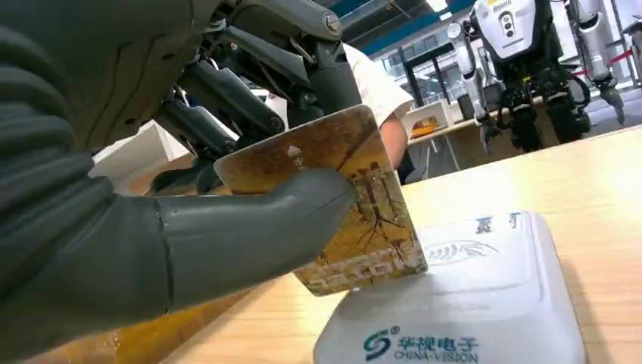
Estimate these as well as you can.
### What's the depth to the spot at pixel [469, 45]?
Looks like 1745 millimetres.

